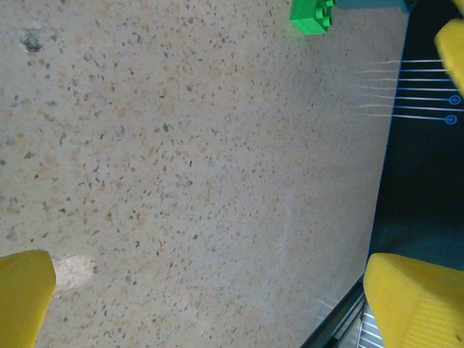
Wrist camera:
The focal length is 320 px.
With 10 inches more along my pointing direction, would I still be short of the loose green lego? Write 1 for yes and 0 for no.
0
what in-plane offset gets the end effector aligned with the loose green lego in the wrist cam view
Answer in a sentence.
You'd go 3.0 inches right and 2.5 inches up.
